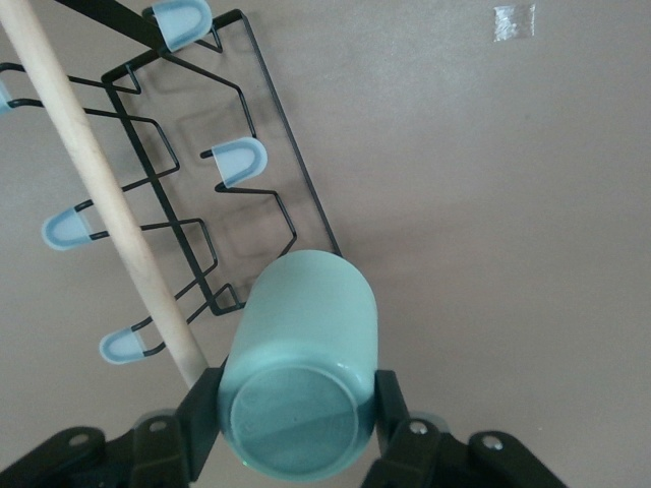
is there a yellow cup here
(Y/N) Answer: N
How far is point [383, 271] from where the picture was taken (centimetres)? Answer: 35 cm
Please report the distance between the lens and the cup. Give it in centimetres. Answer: 13 cm
